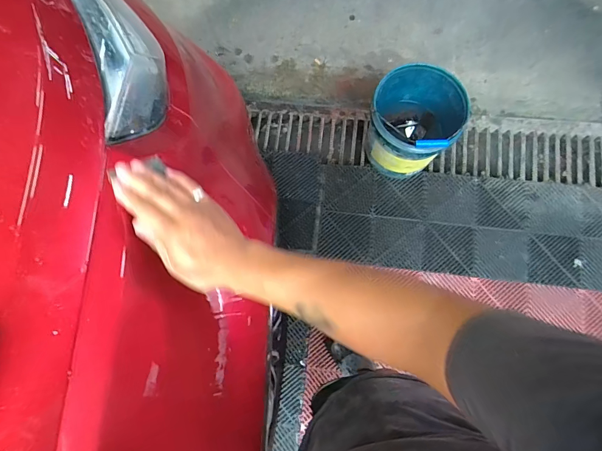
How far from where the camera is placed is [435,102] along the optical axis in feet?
4.273

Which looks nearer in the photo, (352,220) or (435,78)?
(435,78)

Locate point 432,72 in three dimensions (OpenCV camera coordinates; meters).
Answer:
(0.455, -0.531, 1.200)

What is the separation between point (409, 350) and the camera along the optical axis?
328 millimetres

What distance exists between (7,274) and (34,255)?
25 mm

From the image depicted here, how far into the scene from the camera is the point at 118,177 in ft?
1.286

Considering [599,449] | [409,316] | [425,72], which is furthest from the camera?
[425,72]

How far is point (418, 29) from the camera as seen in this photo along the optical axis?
5.349ft

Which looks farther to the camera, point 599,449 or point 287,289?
point 287,289

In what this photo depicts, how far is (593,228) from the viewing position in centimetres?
141.2

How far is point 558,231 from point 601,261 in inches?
8.17

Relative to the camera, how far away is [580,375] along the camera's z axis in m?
0.213

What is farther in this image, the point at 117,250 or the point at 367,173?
the point at 367,173

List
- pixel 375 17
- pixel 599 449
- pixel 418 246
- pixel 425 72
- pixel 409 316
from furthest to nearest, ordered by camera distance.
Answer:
pixel 375 17 → pixel 418 246 → pixel 425 72 → pixel 409 316 → pixel 599 449

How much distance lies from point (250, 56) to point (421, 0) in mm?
868

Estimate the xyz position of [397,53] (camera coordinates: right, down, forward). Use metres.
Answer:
(0.436, -0.775, 1.560)

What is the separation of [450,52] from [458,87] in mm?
508

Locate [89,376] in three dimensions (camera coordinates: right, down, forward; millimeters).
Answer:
(-206, 147, 337)

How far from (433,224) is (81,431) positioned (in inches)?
51.47

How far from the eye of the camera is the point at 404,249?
136.8 cm

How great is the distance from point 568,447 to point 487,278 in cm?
131.7

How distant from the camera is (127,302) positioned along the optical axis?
0.378 metres

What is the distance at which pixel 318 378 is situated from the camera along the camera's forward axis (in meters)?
1.266
